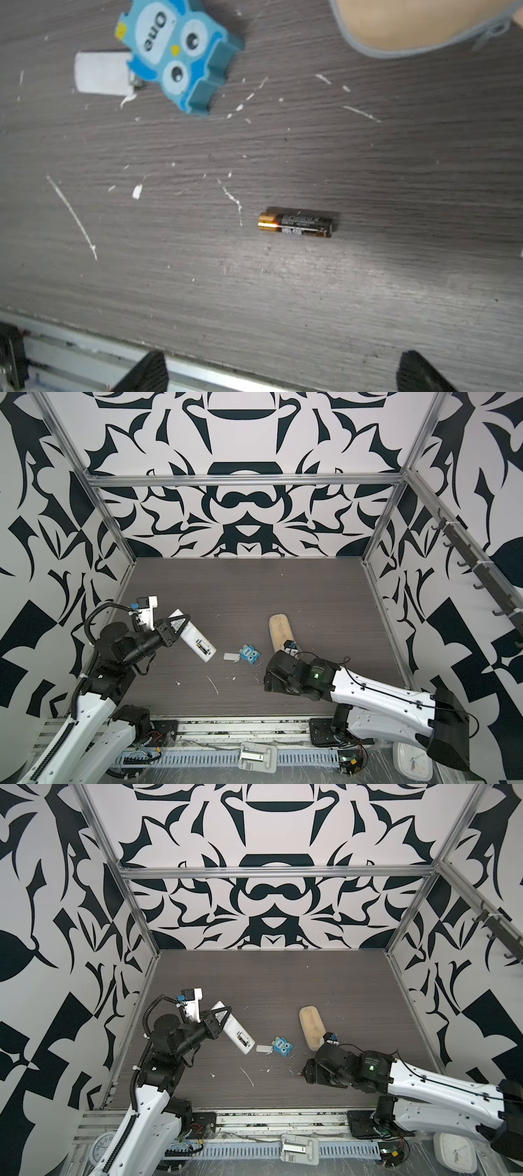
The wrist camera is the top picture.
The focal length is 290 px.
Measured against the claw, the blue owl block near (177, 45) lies left.
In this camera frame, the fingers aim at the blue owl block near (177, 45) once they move up.
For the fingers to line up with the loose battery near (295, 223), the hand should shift 0.008 metres to the right.
